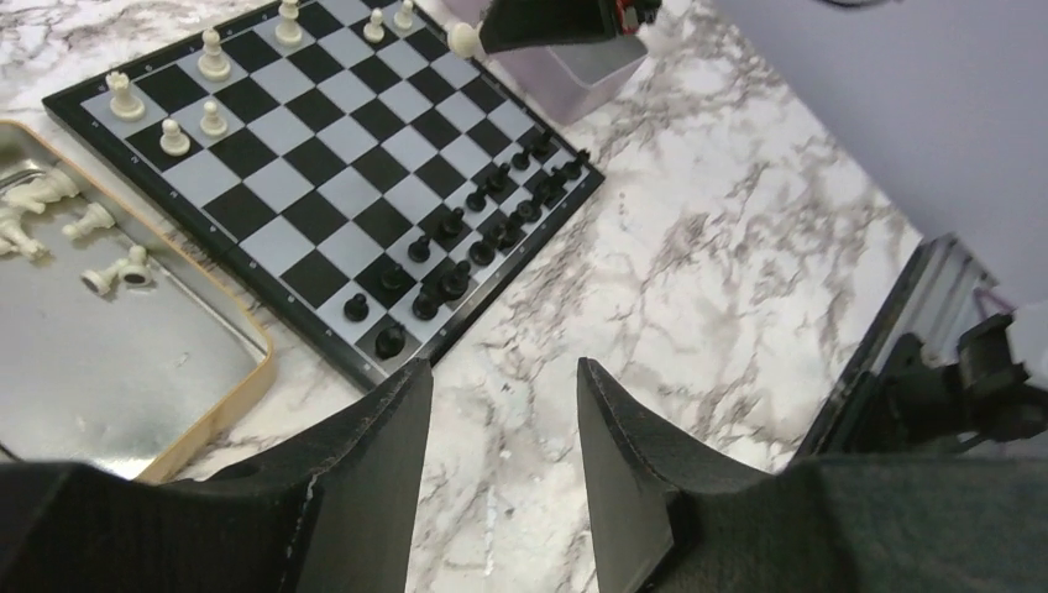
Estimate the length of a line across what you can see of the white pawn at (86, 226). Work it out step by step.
True span ~ 2.5 cm
Edges: (72, 239), (106, 210)
Span in pixels = sqrt((106 - 72)**2 + (239 - 210)**2) = 45 px
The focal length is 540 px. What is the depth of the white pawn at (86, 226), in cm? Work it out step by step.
Depth = focal length * true span / span in pixels = 540 * 2.5 / 45 = 30.0 cm
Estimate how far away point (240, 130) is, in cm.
36.2
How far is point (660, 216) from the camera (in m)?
0.513
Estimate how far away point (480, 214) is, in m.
0.412
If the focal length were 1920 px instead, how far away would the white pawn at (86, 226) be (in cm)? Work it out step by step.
Depth = focal length * true span / span in pixels = 1920 * 2.5 / 45 = 106.7 cm
